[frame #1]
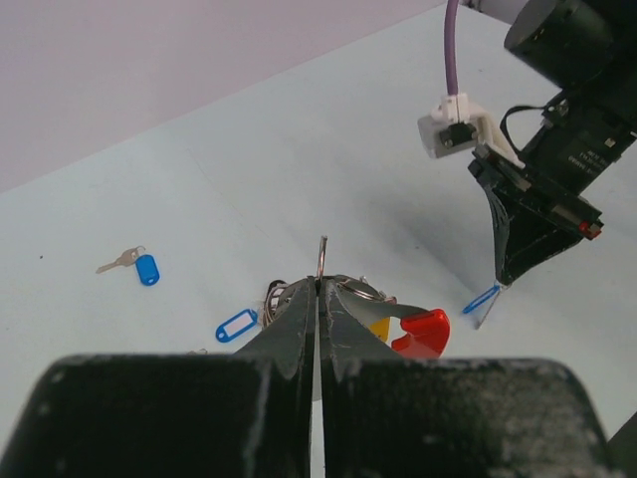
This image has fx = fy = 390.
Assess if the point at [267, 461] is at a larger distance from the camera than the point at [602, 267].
No.

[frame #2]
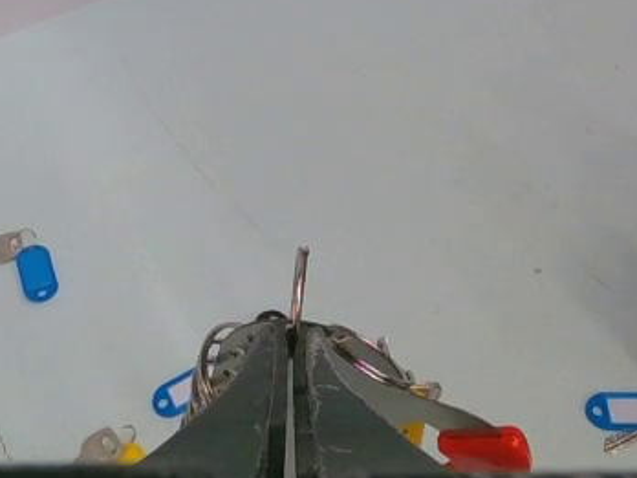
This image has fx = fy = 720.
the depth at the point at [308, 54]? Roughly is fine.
0.59 m.

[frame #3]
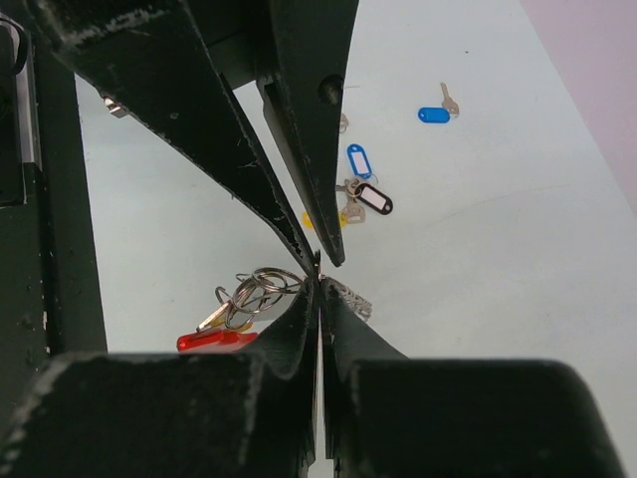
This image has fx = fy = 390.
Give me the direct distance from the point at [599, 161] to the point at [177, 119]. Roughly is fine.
0.67 m.

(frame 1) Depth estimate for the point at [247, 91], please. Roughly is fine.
0.69 m.

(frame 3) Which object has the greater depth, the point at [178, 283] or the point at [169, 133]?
The point at [178, 283].

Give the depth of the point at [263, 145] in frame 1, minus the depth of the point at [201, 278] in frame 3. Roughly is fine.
0.23 m.

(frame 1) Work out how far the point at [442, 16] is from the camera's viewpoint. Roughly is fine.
0.81 m.

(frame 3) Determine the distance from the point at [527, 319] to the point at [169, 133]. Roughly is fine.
0.47 m.

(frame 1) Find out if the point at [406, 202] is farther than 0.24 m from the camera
Yes.

